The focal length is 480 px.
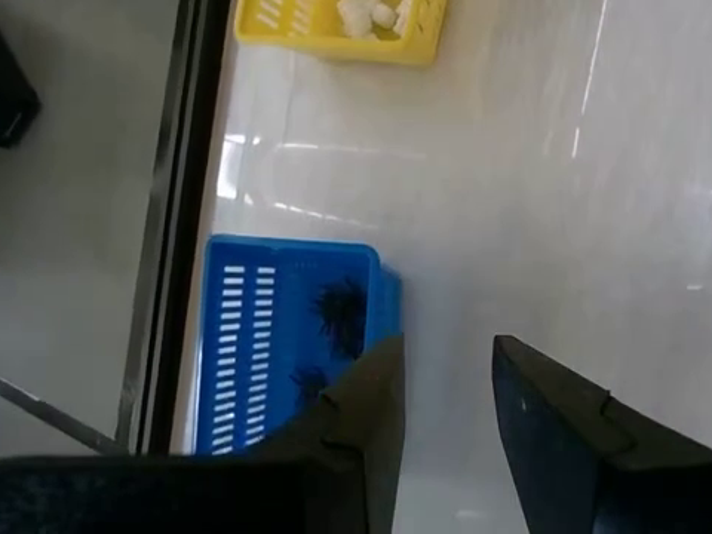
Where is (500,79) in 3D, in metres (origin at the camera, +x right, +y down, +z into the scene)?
(0.080, -0.104, 0.260)

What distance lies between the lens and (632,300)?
0.736ft

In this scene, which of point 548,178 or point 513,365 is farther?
point 548,178

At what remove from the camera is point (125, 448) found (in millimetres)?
1774

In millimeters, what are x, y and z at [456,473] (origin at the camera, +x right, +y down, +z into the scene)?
(58, 119, 270)

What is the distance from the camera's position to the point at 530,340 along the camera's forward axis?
0.819 ft

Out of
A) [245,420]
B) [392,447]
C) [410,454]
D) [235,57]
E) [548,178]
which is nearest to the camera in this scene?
[392,447]

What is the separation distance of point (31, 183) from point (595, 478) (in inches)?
96.97

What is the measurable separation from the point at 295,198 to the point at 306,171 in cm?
1.9

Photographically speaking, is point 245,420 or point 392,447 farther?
point 245,420

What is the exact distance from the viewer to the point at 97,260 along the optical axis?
1875 millimetres

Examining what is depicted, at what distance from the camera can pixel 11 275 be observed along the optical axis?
2.156 meters

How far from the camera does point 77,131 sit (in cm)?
194.7

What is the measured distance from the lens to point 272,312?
0.327m

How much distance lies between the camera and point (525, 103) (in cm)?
25.3

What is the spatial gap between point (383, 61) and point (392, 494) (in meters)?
0.262

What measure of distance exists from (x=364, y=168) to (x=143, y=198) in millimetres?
1638

